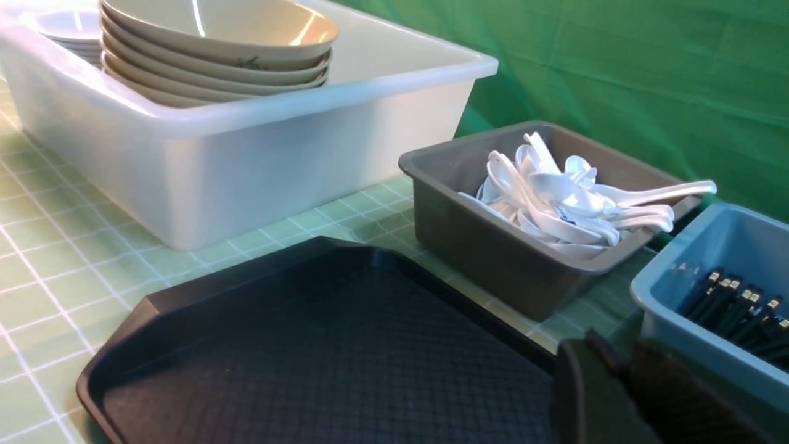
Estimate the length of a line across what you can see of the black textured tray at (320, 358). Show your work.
True size ≈ 31.8 cm
Edge pixels: (108, 340), (532, 340)
Apparent size = 532 - 108 = 424 px
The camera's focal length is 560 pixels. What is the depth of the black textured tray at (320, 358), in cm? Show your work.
Distance = focal length × true size / apparent size = 560 × 31.8 / 424 = 42.0 cm
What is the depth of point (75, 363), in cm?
38.2
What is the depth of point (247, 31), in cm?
57.8
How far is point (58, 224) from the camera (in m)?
0.51
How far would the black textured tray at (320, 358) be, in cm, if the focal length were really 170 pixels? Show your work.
Distance = focal length × true size / apparent size = 170 × 31.8 / 424 = 12.8 cm
